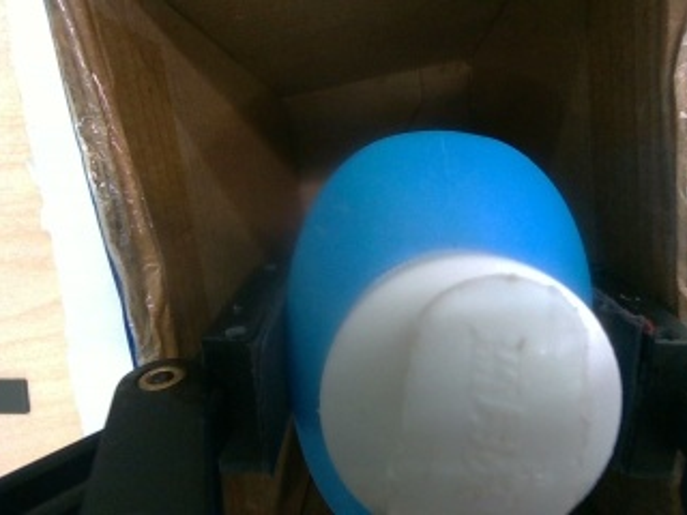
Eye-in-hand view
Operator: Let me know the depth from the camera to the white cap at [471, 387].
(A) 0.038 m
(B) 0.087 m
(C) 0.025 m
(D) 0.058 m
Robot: D
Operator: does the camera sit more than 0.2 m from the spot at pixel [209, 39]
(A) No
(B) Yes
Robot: A
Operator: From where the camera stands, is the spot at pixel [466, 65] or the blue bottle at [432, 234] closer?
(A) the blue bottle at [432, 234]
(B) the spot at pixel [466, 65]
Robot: A
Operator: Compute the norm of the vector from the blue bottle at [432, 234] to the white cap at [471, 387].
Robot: 0.022 m
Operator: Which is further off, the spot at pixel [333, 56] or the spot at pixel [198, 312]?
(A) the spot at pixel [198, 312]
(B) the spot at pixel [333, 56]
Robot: B
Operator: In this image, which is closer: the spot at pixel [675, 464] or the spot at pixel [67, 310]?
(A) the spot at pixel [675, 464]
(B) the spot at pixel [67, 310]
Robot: A
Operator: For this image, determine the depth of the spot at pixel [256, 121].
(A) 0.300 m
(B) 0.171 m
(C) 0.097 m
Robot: B
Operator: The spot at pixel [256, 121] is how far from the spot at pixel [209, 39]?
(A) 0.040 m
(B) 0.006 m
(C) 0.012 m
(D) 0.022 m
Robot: A
